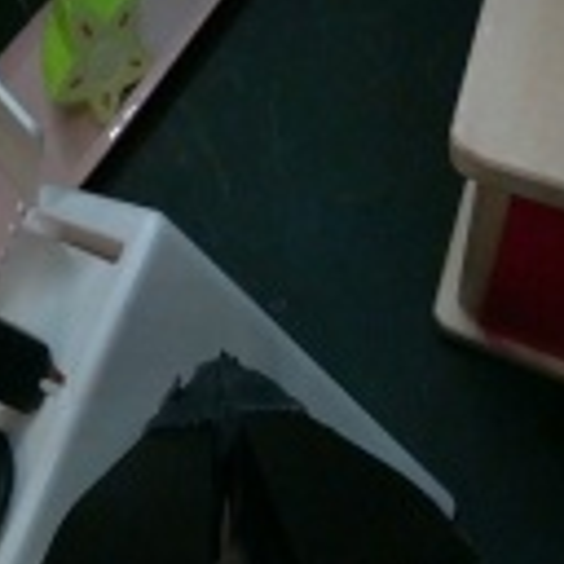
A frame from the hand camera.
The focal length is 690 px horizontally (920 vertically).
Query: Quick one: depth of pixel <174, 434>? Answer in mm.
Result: Approximately 107 millimeters.
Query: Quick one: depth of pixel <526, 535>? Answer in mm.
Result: Approximately 228 millimeters.
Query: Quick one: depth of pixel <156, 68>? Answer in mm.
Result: Approximately 287 millimeters.
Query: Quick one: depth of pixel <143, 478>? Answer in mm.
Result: Approximately 94 millimeters.
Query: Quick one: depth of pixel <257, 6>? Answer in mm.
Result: Approximately 300 millimeters.
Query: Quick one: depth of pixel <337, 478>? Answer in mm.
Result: Approximately 96 millimeters.
